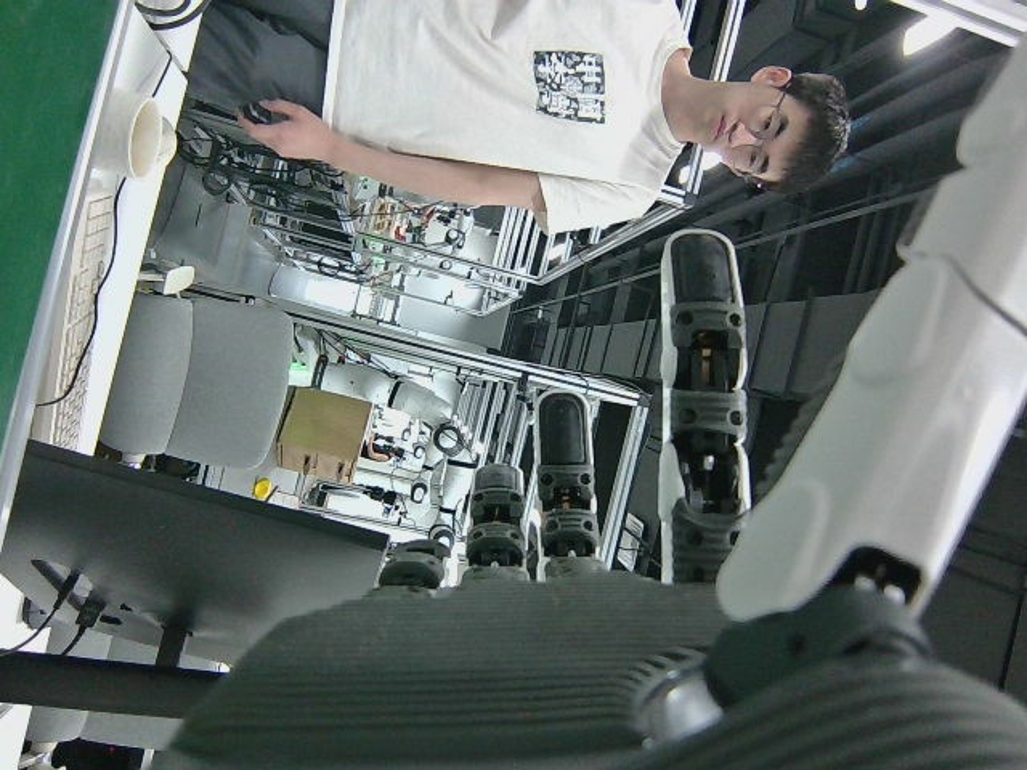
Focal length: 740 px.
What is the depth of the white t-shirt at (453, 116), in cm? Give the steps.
Physical size ≈ 58.8 cm
Edges: (324, 116), (663, 116)
Apparent size = 663 - 324 = 339 px
Distance from the camera = focal length × physical size / apparent size = 740 × 58.8 / 339 = 128.4 cm
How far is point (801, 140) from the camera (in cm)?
124.6
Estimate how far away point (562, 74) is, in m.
1.25
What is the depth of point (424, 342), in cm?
208.0
